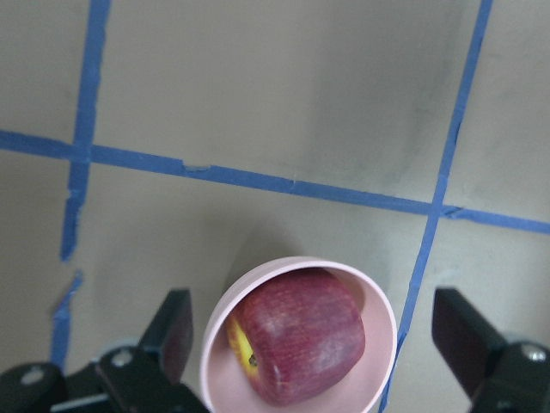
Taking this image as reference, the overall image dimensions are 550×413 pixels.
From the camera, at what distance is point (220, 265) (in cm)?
25.9

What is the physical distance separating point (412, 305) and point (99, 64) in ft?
0.89

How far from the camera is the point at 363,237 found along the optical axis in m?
0.29

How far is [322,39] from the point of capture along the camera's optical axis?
251mm

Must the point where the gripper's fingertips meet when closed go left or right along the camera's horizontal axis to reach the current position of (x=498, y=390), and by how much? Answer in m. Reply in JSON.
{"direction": "right", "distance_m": 0.033}

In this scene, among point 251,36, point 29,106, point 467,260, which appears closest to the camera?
point 29,106

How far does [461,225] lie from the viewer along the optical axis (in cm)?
31.6

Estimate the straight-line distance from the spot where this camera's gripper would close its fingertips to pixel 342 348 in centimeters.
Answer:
8.2

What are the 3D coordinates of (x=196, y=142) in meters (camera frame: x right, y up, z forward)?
(-0.051, 0.037, 0.239)

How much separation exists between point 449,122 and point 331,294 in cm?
15.9

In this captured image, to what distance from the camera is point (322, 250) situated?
0.28 meters

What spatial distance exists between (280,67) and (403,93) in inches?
3.55

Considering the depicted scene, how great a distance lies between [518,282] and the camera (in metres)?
0.35

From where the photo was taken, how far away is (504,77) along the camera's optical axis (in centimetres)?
30.1

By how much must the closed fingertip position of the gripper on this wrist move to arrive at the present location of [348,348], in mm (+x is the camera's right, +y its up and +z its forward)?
(26, -42, 69)

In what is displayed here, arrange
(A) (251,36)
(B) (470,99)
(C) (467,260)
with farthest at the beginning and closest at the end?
(C) (467,260) → (B) (470,99) → (A) (251,36)

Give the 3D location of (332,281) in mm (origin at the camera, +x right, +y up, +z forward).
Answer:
(30, -46, 240)

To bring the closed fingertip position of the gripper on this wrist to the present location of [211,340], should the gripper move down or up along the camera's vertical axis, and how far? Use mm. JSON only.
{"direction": "down", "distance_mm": 32}

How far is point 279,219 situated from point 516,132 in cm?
20.4

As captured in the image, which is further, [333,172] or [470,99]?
[470,99]

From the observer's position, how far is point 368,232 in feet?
0.95

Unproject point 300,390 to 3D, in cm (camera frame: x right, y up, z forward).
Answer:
(1.0, -10.2, 22.1)

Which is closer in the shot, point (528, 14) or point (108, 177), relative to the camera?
point (108, 177)

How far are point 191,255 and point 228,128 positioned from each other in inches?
3.21

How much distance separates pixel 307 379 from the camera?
219 mm

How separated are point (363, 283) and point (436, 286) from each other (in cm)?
10.7

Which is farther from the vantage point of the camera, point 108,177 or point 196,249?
point 196,249
